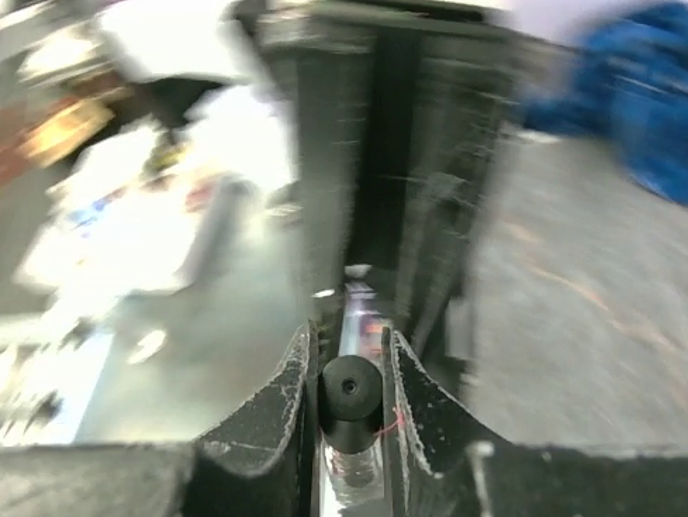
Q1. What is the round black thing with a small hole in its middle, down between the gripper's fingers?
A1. It looks like a black cap or top on a clear, shiny object.

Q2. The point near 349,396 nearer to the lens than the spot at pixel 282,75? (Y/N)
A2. Y

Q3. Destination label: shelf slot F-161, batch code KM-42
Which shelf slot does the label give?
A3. The label gives shelf slot F-161.

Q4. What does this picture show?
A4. A close-up from a gripper shows its dark, worn fingers around a clear item with a round black top, with a blurred grey surface, bright clutter and something blue in the background.

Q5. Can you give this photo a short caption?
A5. A black-capped clear object sits between dark gripper fingers above a blurry, cluttered surface.

